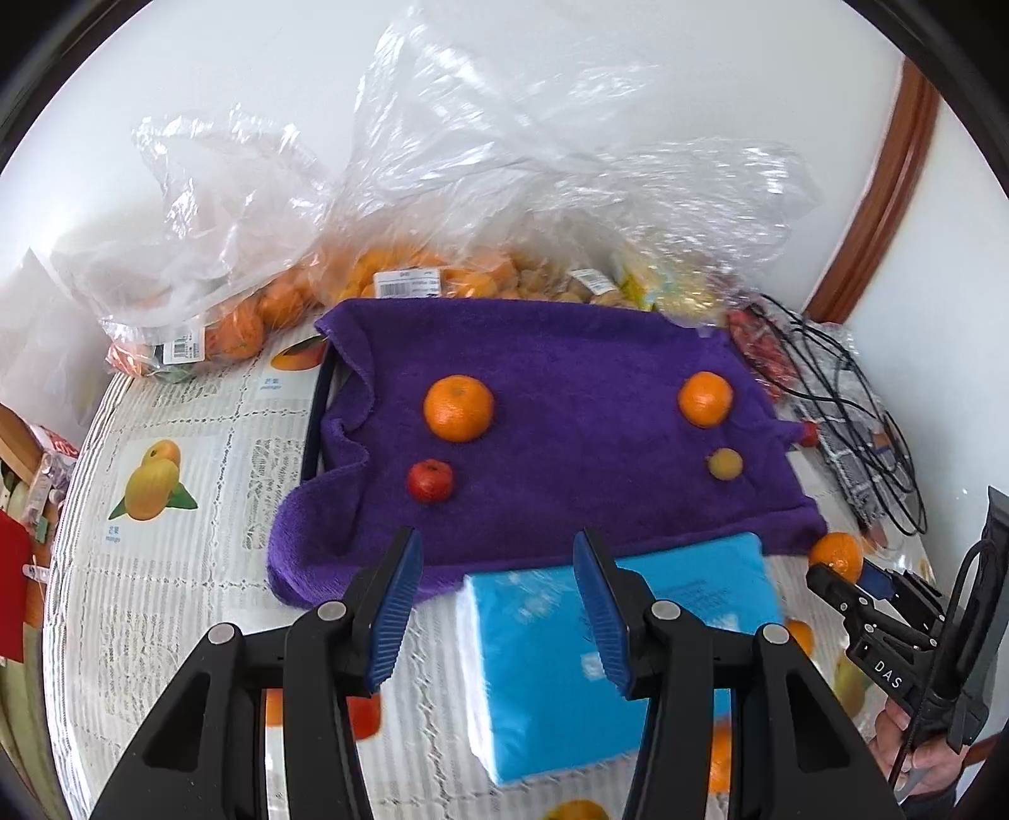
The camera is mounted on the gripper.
Question: Hey, how wide's the orange located at 457,402? Give it in centimeters.
Answer: Around 4 centimetres

Question: Give the 3D distance separating the small red fruit located at 429,479 and the purple towel located at 586,442. Give it in centimeters.
Answer: Around 11 centimetres

